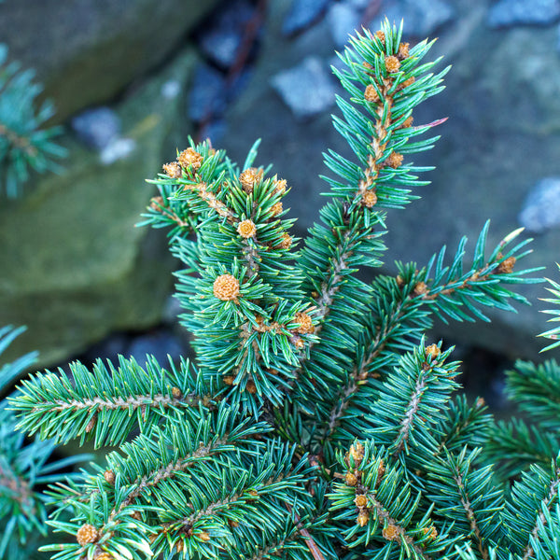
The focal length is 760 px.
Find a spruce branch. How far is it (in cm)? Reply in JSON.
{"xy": [105, 399], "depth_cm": 32.0}
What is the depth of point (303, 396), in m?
0.330
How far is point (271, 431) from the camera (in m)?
0.333
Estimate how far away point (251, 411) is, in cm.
32.5
